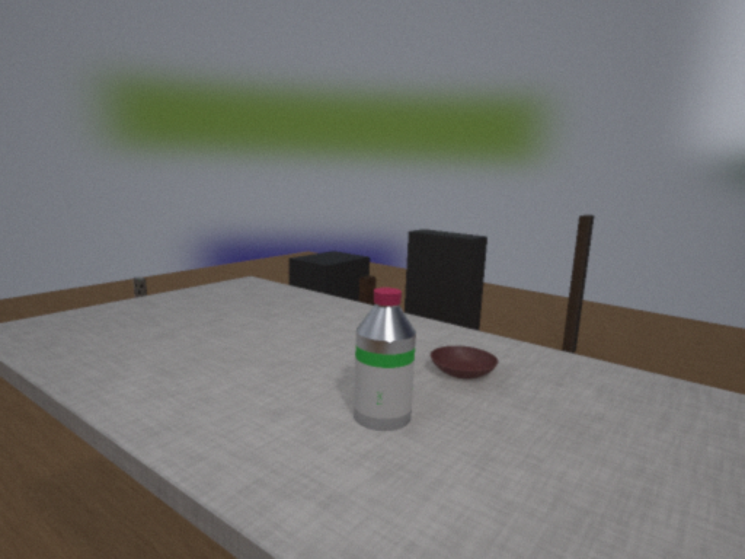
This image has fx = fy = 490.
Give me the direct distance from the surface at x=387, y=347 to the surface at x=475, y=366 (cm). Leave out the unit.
24.6
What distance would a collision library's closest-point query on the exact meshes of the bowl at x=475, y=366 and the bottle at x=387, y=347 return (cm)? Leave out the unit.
9.6
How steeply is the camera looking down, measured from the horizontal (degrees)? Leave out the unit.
13
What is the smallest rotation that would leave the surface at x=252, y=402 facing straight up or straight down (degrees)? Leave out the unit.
0
